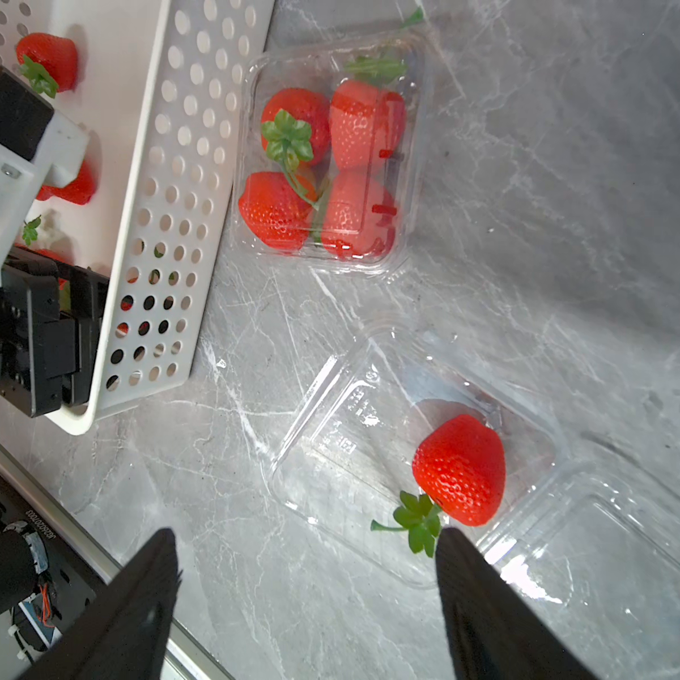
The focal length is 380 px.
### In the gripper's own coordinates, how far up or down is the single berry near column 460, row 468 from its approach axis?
Down 0.034 metres

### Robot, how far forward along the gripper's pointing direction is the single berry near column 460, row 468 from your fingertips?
About 0.061 metres

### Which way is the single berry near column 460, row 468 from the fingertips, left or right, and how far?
Right 0.065 metres

